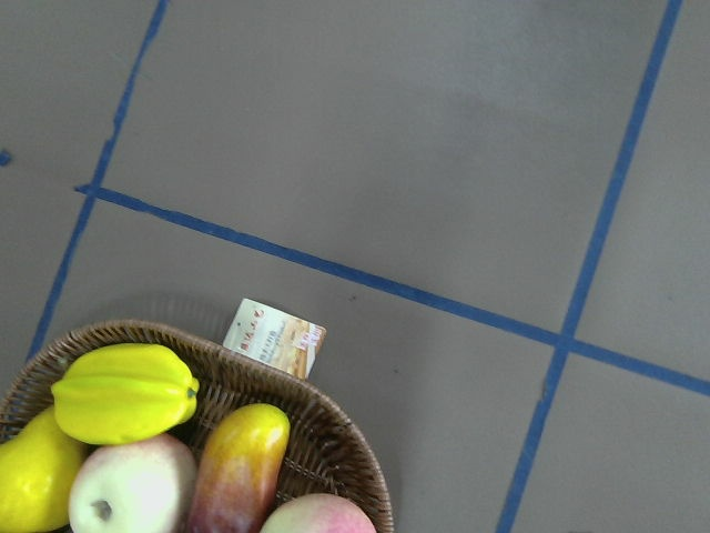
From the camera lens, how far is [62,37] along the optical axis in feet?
1.49

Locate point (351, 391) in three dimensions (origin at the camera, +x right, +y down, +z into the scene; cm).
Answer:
(-0.4, 9.7, 39.4)

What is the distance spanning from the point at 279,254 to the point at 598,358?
0.25 metres

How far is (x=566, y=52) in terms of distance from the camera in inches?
15.43

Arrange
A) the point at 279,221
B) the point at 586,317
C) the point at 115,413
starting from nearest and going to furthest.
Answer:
1. the point at 115,413
2. the point at 586,317
3. the point at 279,221

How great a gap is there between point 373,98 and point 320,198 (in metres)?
0.09

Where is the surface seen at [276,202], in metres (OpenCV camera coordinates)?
(-0.064, -0.050, 0.414)

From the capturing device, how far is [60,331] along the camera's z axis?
43.1 cm

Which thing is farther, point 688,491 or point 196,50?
point 196,50

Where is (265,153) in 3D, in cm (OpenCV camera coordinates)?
(-7.4, -9.0, 41.9)

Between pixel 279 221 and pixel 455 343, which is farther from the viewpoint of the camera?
pixel 279 221

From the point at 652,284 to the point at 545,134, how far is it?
0.14m

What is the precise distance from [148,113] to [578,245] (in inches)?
14.34

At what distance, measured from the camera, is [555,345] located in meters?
0.38

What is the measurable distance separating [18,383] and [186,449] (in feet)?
0.46

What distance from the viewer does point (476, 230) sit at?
0.39 metres

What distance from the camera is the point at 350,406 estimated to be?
0.39 metres

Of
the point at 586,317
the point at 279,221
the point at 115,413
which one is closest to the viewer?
the point at 115,413

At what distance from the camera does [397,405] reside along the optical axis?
1.274 feet

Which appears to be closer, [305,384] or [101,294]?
[305,384]

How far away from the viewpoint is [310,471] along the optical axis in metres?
0.38

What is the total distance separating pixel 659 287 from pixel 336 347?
0.24 meters

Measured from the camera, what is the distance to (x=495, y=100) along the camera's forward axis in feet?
1.30
